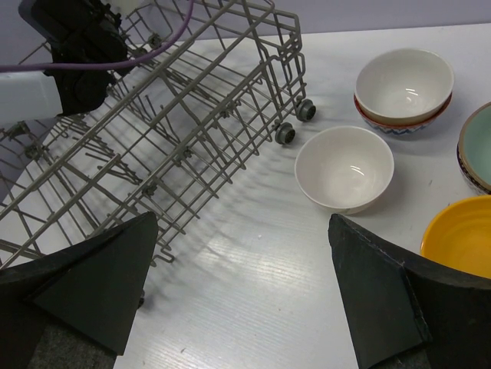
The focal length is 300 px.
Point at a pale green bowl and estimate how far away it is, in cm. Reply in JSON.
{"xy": [478, 147], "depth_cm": 32.8}
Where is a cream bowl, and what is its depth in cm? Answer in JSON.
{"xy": [344, 168], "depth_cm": 42.1}
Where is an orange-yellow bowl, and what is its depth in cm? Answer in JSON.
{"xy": [460, 234], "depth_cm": 29.2}
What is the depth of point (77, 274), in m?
0.08
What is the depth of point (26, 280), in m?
0.07
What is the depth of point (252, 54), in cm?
60.1
